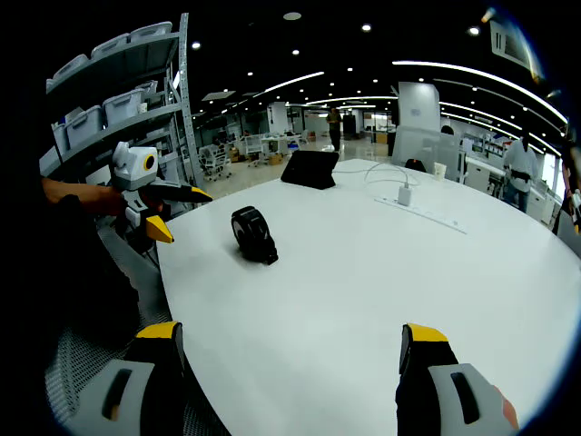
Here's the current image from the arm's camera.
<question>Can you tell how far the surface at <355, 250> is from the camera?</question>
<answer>Depth: 34 centimeters.</answer>
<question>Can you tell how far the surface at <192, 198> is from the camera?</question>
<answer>Depth: 30 centimeters.</answer>
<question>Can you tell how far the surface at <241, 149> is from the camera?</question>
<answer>Depth: 455 centimeters.</answer>
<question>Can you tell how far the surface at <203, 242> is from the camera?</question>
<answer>Depth: 42 centimeters.</answer>
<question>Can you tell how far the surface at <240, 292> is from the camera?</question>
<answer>Depth: 28 centimeters.</answer>
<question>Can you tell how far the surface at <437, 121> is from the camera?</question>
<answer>Depth: 297 centimeters.</answer>
